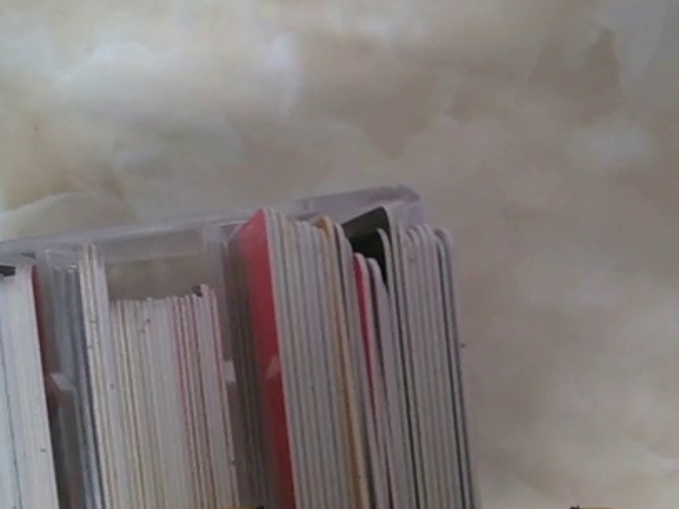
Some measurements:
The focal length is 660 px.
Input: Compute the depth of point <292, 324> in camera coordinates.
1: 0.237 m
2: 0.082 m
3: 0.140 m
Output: 2
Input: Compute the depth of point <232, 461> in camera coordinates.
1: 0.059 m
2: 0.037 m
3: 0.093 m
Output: 3
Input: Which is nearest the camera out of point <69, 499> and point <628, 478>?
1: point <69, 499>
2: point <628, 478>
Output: 1
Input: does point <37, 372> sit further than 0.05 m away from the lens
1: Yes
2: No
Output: 1
